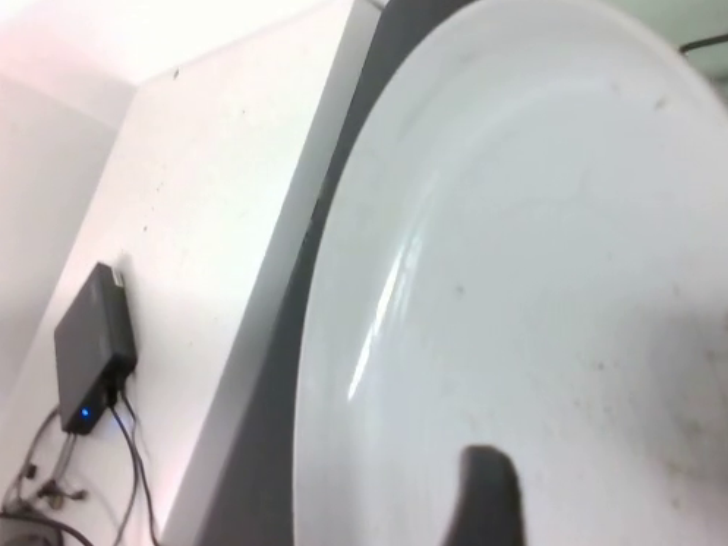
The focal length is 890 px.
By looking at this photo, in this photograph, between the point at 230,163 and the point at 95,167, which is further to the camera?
the point at 95,167

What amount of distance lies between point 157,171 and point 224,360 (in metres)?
0.36

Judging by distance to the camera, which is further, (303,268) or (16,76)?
(16,76)

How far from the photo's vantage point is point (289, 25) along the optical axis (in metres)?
0.90

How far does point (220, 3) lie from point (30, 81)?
459mm

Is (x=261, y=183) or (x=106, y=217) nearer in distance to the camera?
(x=261, y=183)

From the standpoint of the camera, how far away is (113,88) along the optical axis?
1237mm

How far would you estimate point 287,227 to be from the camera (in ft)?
2.50

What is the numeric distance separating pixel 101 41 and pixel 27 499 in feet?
1.80

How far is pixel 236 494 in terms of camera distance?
2.188 ft

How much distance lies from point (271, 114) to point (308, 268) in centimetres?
22.0

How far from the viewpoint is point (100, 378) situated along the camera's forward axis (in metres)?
0.87

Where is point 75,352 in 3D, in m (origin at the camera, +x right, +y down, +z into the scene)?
(-0.301, 0.083, 0.937)

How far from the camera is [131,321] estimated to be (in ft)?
3.05

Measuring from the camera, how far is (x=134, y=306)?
93.3 cm

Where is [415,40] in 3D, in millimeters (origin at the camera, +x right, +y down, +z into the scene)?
(41, -186, 710)

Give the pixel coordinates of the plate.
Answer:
[574,283]

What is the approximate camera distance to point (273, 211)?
0.79m
